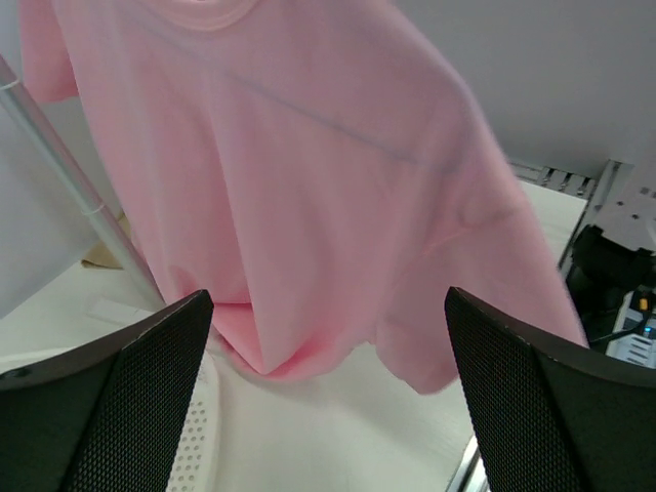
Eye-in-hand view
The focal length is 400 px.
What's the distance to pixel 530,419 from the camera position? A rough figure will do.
9 centimetres

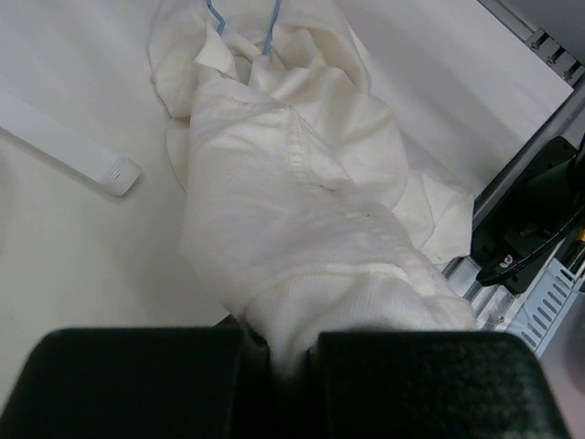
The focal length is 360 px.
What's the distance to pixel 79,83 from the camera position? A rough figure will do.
32 centimetres

